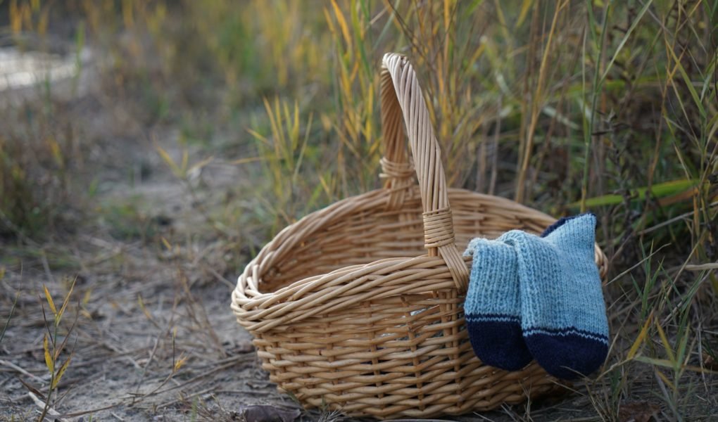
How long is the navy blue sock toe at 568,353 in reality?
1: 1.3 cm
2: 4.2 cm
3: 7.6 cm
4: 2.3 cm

3

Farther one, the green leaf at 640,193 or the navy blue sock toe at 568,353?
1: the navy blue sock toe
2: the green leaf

2

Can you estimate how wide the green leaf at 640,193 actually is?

1.5 cm.

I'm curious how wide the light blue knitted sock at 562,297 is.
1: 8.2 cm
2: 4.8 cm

1

